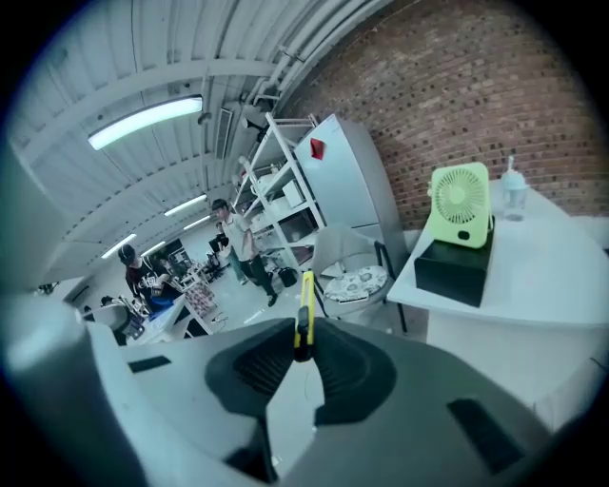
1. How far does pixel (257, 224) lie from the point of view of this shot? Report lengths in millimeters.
Estimated at 2813 mm.
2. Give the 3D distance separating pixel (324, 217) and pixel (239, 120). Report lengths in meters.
Somewhere around 2.047 m.
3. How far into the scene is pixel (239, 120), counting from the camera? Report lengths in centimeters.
That's 167.3 cm.
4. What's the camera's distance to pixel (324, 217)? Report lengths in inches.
Looks like 56.2 in.
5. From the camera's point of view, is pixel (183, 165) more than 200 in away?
No.
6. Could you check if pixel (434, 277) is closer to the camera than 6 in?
No.
